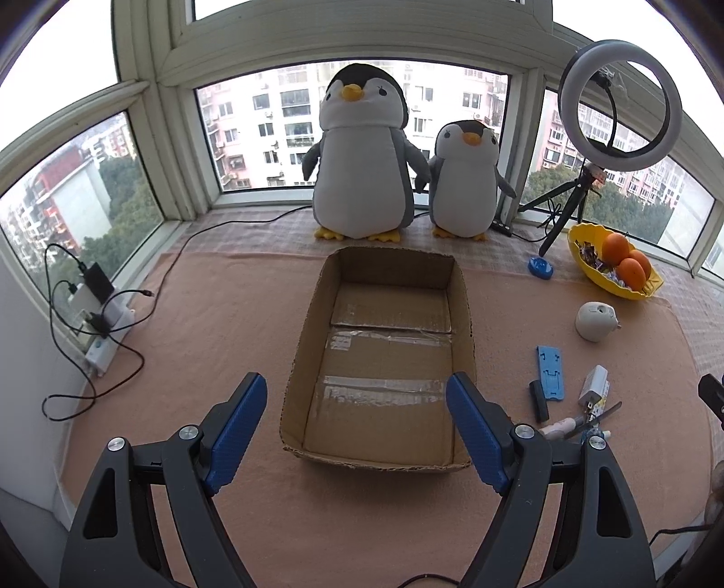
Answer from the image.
Would the spot at pixel (469, 476) be farther from the viewpoint than the peach cloth at (204, 324)? Answer in JSON.
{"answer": false}
In this picture, how far from the camera is the spot at pixel (450, 144)? (in cm) Answer in JSON.
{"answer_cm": 37}
the spot at pixel (463, 170) vs the spot at pixel (333, 212), which is further away
Answer in JSON.
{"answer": "spot at pixel (333, 212)"}
What distance separates the spot at pixel (469, 476) from the peach cloth at (204, 324)? (in cm) Answer in JSON.
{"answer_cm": 39}
For the spot at pixel (322, 496) and the spot at pixel (326, 247), which is farther from the camera? Answer in JSON.
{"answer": "spot at pixel (326, 247)"}
i need the depth for the spot at pixel (539, 144)
(in cm) Answer in JSON.
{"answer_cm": 40}
